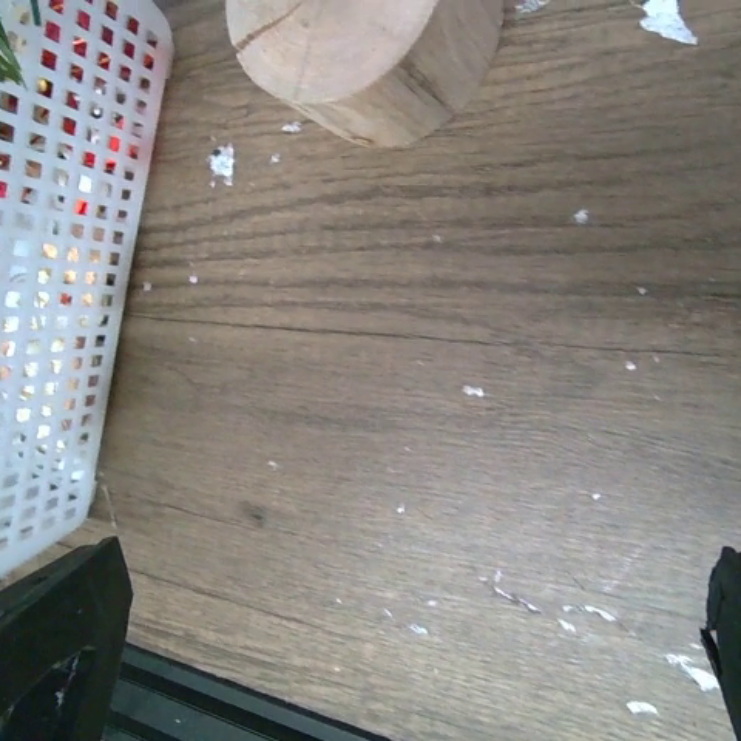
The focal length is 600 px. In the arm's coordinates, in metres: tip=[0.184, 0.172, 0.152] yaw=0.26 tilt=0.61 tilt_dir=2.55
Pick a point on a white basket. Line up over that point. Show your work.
White basket: at (54, 150)
Going straight down, the gripper lands at: (599, 465)
Error right in the picture ≈ -0.197 m
Error up in the picture ≈ 0.123 m
Picture right, in the arm's axes = (cos(yaw), sin(yaw)) = (cos(0.26), sin(0.26)) = (0.966, 0.257)
Picture up, in the arm's axes = (-sin(yaw), cos(yaw)) = (-0.257, 0.966)
Move = error right × picture right + error up × picture up = -0.197 × (0.966, 0.257) + 0.123 × (-0.257, 0.966) = (-0.222, 0.068) m
New position = tip + move = (0.184, 0.172) + (-0.222, 0.068) = (-0.038, 0.240) m
Length of the move = √((-0.222)² + 0.068²) = 0.232 m
Already lined up (within 0.02 m)? 0.232 ≥ 0.02, so no
